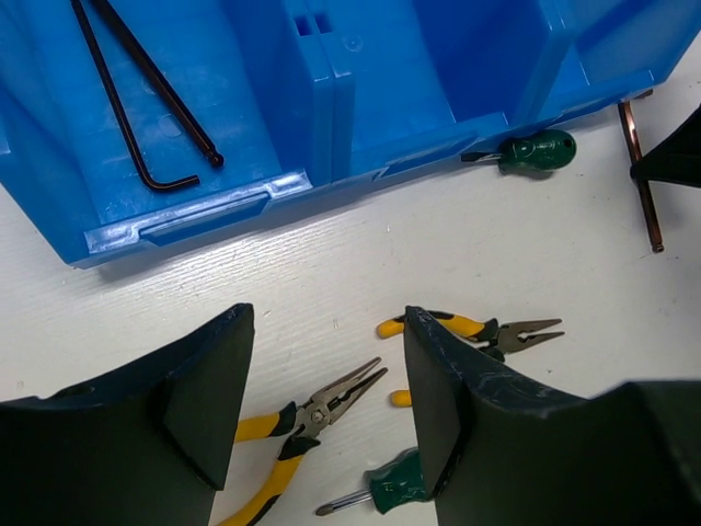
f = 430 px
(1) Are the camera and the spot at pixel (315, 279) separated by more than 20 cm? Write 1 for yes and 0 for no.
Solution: 1
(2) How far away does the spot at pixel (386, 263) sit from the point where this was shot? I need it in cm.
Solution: About 32.6 cm.
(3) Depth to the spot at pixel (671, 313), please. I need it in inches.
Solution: 15.7 in, roughly.
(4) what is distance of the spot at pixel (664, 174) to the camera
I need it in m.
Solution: Estimated at 0.373 m.
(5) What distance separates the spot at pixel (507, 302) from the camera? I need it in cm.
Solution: Roughly 35.2 cm.
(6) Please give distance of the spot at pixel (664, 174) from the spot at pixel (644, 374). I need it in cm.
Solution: Just about 17.8 cm.
